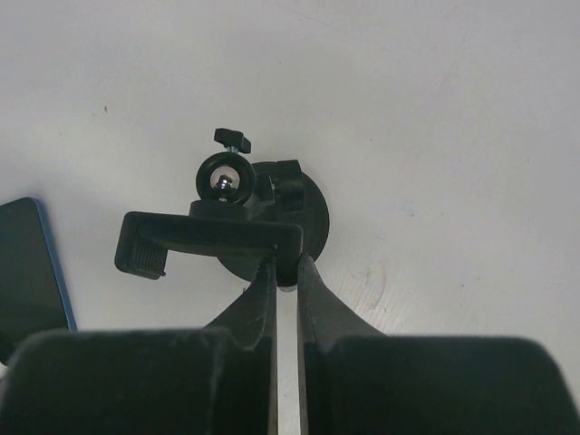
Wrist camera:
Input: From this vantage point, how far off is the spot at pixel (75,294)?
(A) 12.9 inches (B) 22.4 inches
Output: A
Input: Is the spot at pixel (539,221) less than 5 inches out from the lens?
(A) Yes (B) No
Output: B
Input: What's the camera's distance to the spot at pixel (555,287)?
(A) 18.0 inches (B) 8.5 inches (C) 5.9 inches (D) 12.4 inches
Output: D
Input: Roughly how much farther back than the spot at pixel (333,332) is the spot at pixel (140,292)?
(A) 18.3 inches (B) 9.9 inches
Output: B
